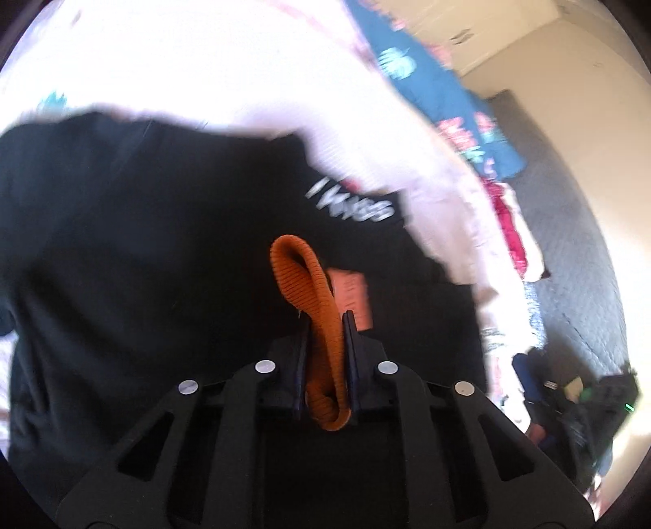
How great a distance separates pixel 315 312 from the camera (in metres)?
0.11

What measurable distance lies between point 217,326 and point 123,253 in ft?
0.21

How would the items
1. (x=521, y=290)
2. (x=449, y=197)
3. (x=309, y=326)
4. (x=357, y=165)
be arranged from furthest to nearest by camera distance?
(x=521, y=290) → (x=449, y=197) → (x=357, y=165) → (x=309, y=326)

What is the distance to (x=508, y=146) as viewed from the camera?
980mm

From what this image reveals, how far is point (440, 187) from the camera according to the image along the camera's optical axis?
434 mm

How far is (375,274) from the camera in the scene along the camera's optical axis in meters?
0.22

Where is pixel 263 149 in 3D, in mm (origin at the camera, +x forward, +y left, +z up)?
(181, 49, 87)

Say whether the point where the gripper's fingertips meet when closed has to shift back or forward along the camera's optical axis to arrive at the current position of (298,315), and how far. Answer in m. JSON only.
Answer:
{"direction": "forward", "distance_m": 0.026}

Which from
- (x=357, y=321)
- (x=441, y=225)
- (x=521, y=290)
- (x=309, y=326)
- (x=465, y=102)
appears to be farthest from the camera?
(x=521, y=290)

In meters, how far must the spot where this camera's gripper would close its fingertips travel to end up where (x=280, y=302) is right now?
0.04

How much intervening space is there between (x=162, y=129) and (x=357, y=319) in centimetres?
20.1

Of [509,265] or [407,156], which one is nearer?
[407,156]

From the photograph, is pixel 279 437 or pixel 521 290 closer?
pixel 279 437

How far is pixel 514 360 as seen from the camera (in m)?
0.19

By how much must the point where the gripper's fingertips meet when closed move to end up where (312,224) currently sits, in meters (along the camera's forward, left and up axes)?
(0.064, 0.010, 0.062)

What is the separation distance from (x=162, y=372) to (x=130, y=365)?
0.054ft

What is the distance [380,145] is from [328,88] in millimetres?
122

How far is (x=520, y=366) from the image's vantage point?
0.591 ft

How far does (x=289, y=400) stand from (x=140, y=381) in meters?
0.08

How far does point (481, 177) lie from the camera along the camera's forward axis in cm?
101.0

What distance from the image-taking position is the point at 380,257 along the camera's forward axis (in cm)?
23.1

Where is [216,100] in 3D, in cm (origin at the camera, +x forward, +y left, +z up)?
(17.5, 9.7, 14.2)

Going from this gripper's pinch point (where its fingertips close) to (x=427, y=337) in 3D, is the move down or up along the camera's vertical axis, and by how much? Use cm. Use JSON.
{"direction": "down", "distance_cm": 4.4}

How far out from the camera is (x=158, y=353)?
94 mm

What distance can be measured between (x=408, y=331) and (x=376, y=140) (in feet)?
0.92

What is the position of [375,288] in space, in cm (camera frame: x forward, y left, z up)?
(21.1, -4.3, -2.5)

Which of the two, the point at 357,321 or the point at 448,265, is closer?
the point at 357,321
